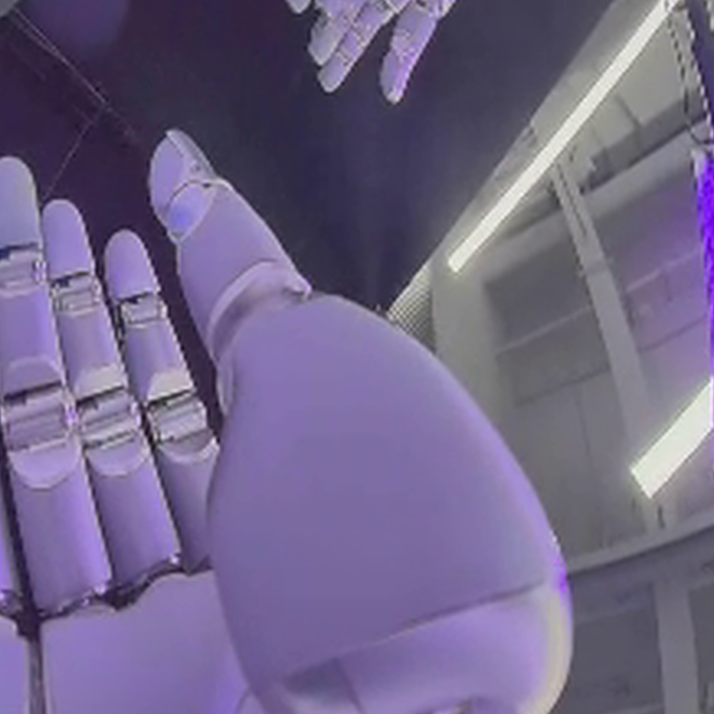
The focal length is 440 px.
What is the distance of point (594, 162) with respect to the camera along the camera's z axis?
311.9 centimetres

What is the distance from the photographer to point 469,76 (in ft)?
3.881

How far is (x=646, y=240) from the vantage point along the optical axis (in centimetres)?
251.3

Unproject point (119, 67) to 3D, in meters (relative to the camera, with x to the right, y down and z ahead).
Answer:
(-0.452, -0.456, 0.699)

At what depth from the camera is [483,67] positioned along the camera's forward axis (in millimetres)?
1186

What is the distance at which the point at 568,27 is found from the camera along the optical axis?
122.3cm

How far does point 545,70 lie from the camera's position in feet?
4.157

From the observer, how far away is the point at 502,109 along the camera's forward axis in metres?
1.277

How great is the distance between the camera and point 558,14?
118.9 centimetres

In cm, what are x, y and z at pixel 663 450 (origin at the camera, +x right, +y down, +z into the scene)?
(104.4, 26.7, 133.1)

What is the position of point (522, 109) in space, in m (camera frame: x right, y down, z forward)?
(0.553, -0.616, 1.299)

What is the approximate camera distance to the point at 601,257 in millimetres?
2389
